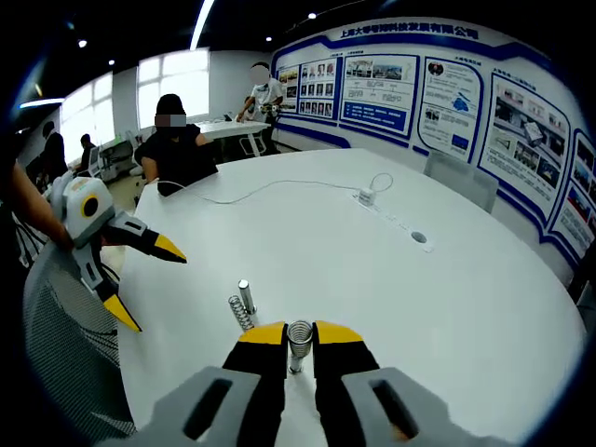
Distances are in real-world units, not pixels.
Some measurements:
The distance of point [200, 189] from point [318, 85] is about 122.1 in.
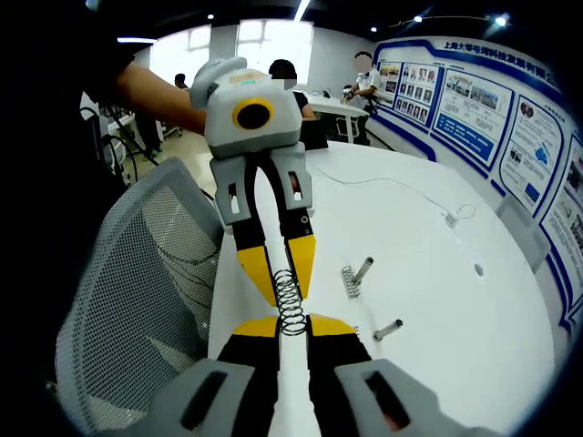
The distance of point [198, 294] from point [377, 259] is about 12.6 in.
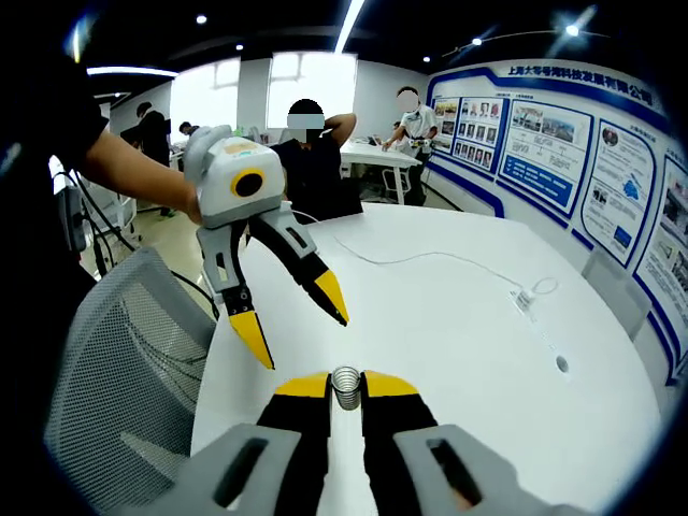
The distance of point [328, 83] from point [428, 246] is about 172.9 in.
